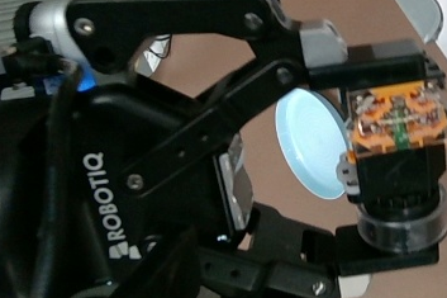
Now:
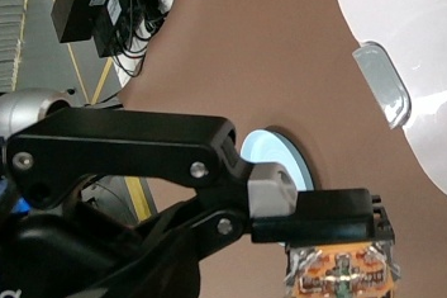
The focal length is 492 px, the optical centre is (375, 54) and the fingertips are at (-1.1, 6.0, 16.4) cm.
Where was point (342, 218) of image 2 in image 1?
[394, 60]
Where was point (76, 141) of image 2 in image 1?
[132, 2]
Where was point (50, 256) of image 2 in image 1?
[122, 119]
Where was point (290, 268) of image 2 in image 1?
[348, 114]
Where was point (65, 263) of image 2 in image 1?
[137, 124]
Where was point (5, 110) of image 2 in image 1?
[47, 14]
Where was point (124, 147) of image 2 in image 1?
[178, 4]
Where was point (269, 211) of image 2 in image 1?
[323, 59]
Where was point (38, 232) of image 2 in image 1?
[109, 98]
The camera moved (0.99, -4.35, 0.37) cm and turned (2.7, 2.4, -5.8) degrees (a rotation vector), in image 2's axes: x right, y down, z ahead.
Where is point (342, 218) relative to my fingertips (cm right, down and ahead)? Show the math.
Match in image 1: (394, 60)
Lens distortion: small
Corrected for the turn = (394, 60) rotated by (-2.7, -2.4, 5.8) degrees = (372, 84)
Shift in y = 84 - 218 = -134 px
Pixels from centre = 84 - 54 = 30 px
Depth = (focal length * move down - pixels from centre * move ahead) / shift = (492 * (-4.35) - 30 * 0.37) / (-134) = (-2140.2 - 11.1) / (-134) = -2151.3 / (-134) = 16.1 cm
Right of the camera = (x - centre x) * depth / focal length = (342 - 375) * 16.1 / 492 = -1.1 cm
Down from the camera = (y - centre y) * depth / focal length = (218 - 54) * 16.1 / 492 = 5.4 cm
Offset = (right, down, depth) - fingertips = (-1.1, 5.4, 16.1) - (-1.1, 6.0, 16.4) = (0.0, -0.6, -0.3) cm
Between the fingers? yes
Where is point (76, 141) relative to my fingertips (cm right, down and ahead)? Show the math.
Match in image 1: (132, 2)
Lens distortion: small
Corrected for the turn = (132, 2) rotated by (-2.7, -2.4, 5.8) degrees = (113, -1)
Shift in y = -1 - 141 = -142 px
Pixels from centre = -1 - 54 = -55 px
Depth = (focal length * move down - pixels from centre * move ahead) / shift = (492 * (-4.35) - (-55) * 0.37) / (-142) = (-2140.2 - (-20.35)) / (-142) = -2119.85 / (-142) = 14.9 cm
Right of the camera ≈ -9.2 cm
Down from the camera ≈ 2.7 cm
Offset = (right, down, depth) - fingertips = (-9.2, 2.7, 14.9) - (-1.1, 6.0, 16.4) = (-8.1, -3.3, -1.5) cm
Between the fingers? no
